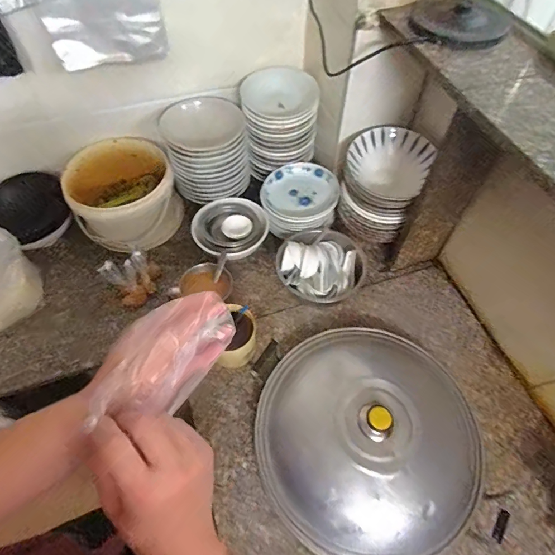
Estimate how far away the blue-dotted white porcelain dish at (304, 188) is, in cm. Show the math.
Endpoints: (260, 192), (339, 192)
Actual size: about 19.1 cm
Size in pixels = 339 - 260 = 79 px
Focal length: about 380 px
Depth = focal length * actual size / size in pixels = 380 * 19.1 / 79 = 91.9 cm
